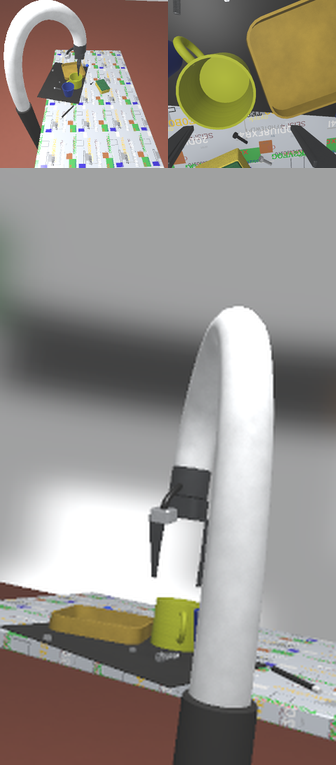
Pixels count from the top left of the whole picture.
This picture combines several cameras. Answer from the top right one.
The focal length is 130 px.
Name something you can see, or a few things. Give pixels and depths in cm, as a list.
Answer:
- mug [214,87]: 21.3 cm
- tray [306,55]: 21.3 cm
- bolt [239,138]: 24.1 cm

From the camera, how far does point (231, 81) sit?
0.213m

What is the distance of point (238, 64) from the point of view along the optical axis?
13.4cm

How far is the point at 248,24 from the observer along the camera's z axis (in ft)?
0.644

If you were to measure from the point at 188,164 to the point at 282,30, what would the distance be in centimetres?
30.9

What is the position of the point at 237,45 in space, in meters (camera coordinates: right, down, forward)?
(-0.023, -0.061, 0.203)

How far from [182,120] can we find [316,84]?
9.72 inches

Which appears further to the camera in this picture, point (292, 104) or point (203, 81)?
point (292, 104)

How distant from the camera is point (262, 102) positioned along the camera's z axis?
232 mm

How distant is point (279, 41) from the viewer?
204 mm

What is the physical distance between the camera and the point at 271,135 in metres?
0.254

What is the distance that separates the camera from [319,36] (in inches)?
8.14

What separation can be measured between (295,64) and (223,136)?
0.606 ft

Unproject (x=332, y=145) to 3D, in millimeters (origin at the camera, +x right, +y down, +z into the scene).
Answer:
(162, 125, 271)

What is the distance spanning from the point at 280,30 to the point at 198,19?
0.124 m

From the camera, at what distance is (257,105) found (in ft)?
0.763
